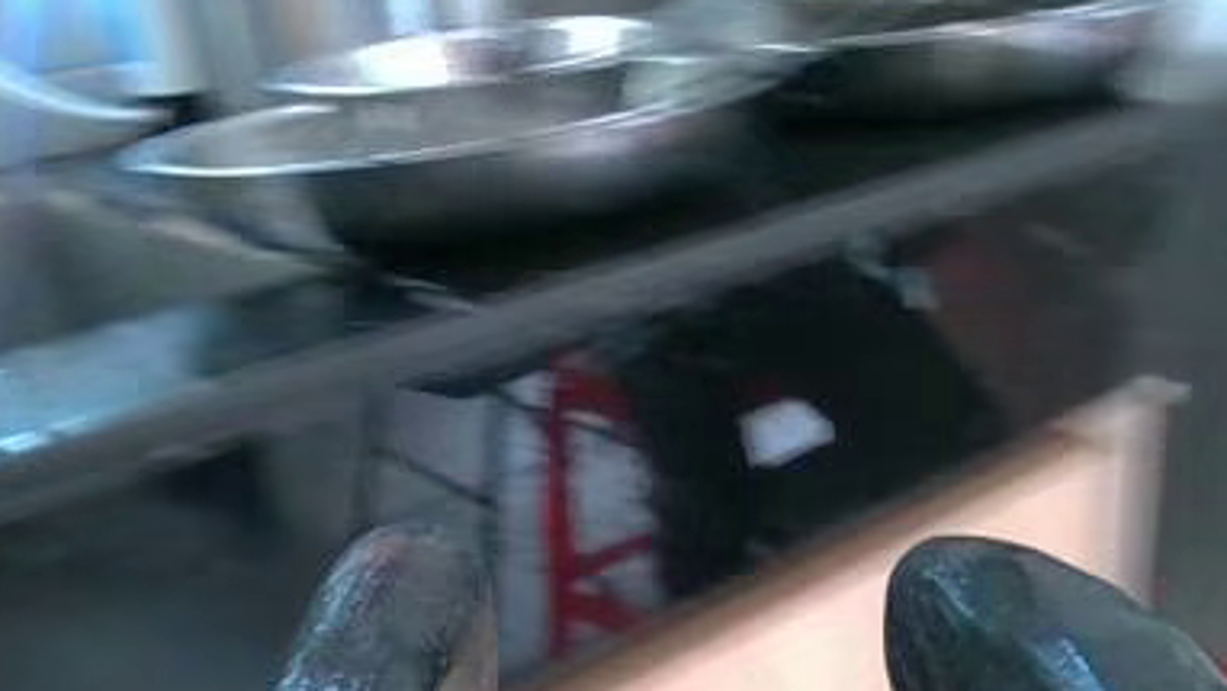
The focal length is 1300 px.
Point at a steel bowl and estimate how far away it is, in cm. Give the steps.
Pixel: (672, 123)
Endpoints: (186, 199), (744, 128)
Apparent span = √((744 − 186)² + (199 − 128)²) = 562 px
Real span ≈ 15.7 cm
Distance = focal length × real span ÷ apparent span = 1300 × 15.7 ÷ 562 = 36.3 cm
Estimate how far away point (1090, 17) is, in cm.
42.3
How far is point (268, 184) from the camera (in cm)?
33.9
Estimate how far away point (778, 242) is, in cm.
34.5
